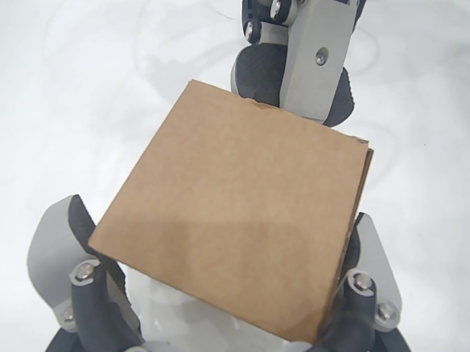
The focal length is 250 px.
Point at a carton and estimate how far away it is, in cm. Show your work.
Pixel: (234, 214)
Edge pixels: (136, 163), (345, 248)
Span in pixels = √((345 − 136)² + (248 − 163)²) = 226 px
Real span ≈ 8.2 cm
Distance from the camera = focal length × real span / span in pixels = 250 × 8.2 / 226 = 9.1 cm
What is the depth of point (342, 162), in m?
0.094
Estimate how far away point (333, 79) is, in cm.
9.4
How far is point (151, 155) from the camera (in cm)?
9.6
